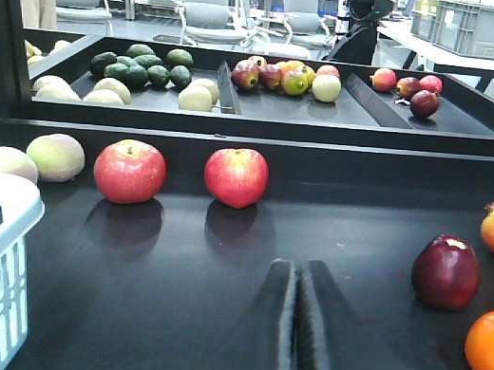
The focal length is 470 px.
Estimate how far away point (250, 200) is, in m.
0.719
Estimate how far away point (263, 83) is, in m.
1.418
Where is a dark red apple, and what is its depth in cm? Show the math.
Pixel: (446, 268)
Endpoints: (431, 305), (463, 241)
Span in the image = √((463 − 431)² + (305 − 241)²) = 72 px
Physical span ≈ 8.4 cm
Depth = focal length × physical span ÷ span in the image = 470 × 8.4 ÷ 72 = 54.8 cm
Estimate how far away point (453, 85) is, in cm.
156.6
